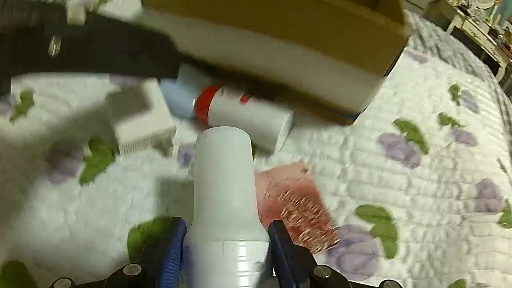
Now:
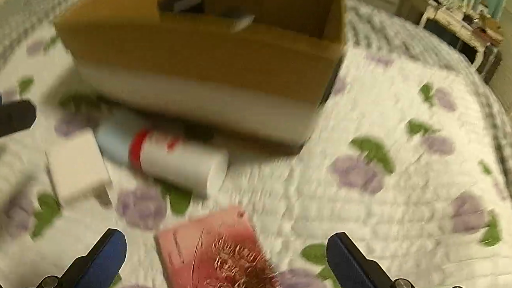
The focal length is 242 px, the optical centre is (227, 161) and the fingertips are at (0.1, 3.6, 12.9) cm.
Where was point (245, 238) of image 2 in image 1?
[309, 192]
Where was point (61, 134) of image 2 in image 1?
[118, 85]
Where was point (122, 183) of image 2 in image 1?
[182, 135]
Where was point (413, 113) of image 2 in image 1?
[444, 107]
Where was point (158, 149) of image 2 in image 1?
[229, 102]
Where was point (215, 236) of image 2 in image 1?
[282, 188]
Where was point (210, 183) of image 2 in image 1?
[279, 139]
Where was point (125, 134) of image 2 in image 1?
[192, 86]
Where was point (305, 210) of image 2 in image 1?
[358, 175]
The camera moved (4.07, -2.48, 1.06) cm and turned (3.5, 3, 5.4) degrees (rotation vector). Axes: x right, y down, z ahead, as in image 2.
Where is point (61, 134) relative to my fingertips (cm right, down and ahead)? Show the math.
Match in image 1: (118, 85)
Lens distortion: too large to triangulate
Estimated depth ≈ 19.9 cm
Right of the camera ≈ -16.6 cm
Down from the camera ≈ -2.7 cm
From the fingertips = (right, down, depth) − fingertips = (-16.6, -2.7, 19.9) − (0.1, 3.6, 12.9) = (-16.7, -6.3, 7.0) cm
Between the fingers? no
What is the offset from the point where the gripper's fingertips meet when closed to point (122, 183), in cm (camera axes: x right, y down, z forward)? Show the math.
Match in image 1: (182, 135)
Lens distortion: too large to triangulate
Estimated depth ≈ 19.0 cm
Right of the camera ≈ -8.9 cm
Down from the camera ≈ 1.8 cm
From the fingertips = (right, down, depth) − fingertips = (-8.9, 1.8, 19.0) − (0.1, 3.6, 12.9) = (-9.0, -1.8, 6.1) cm
Between the fingers? no
